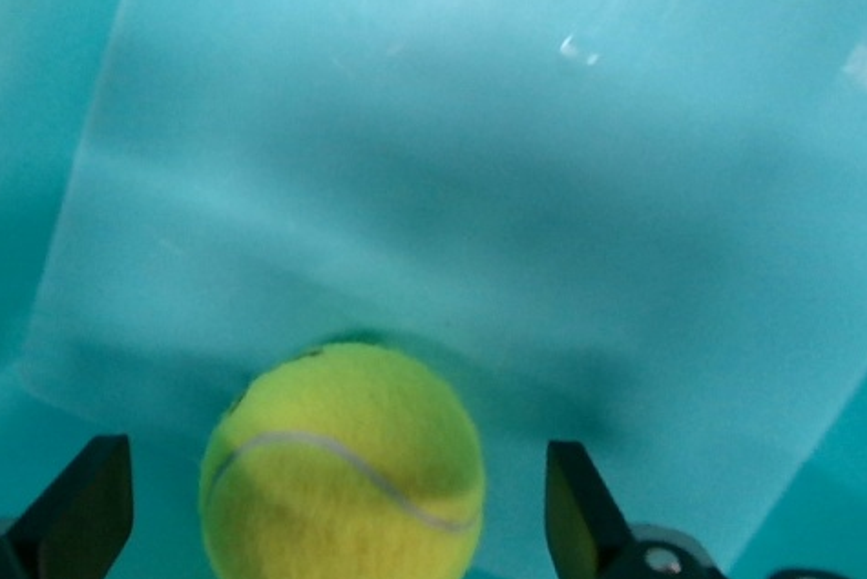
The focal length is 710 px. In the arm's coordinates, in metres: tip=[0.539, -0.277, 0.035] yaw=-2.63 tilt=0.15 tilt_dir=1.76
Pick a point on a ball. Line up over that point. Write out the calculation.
Ball: pixel (344, 466)
Where the gripper would land: (345, 457)
Offset right in the picture ≈ 0.001 m
Offset up in the picture ≈ 0.005 m
Picture right, in the arm's axes = (cos(yaw), sin(yaw)) = (cos(-2.63), sin(-2.63)) = (-0.872, -0.490)
Picture up, in the arm's axes = (-sin(yaw), cos(yaw)) = (0.490, -0.872)
Move = offset right * picture right + offset up * picture up = 0.001 * (-0.872, -0.490) + 0.005 * (0.490, -0.872) = (0.002, -0.005) m
Goal = tip + move = (0.539, -0.277) + (0.002, -0.005) = (0.541, -0.282) m
Distance to move = sqrt(0.002^2 + (-0.005)^2) = 0.005 m
Already lined up (within 0.02 m)? 0.005 < 0.02, so yes
